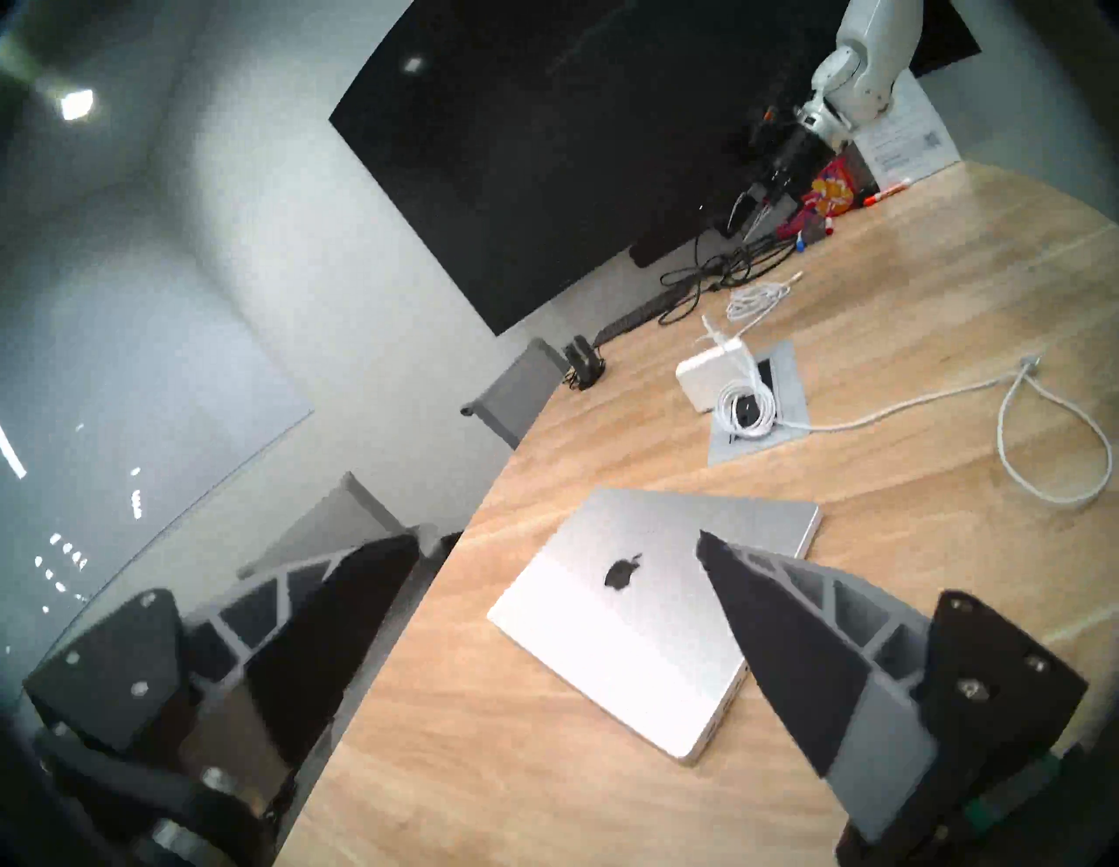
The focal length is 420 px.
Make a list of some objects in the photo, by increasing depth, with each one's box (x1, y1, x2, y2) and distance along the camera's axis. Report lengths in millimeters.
1. silver laptop: [488, 489, 820, 762]; 380 mm
2. gray paper sheet: [708, 340, 810, 466]; 501 mm
3. white power adapter: [676, 337, 750, 413]; 564 mm
4. white paper sheet: [854, 69, 960, 189]; 760 mm
5. white coiled cable: [726, 271, 803, 337]; 799 mm
6. red snack bag: [776, 154, 856, 238]; 916 mm
7. black cable: [657, 230, 796, 326]; 1064 mm
8. black television: [331, 0, 846, 333]; 1120 mm
9. gray chair: [461, 338, 570, 449]; 1192 mm
10. gray chair: [236, 472, 406, 580]; 1240 mm

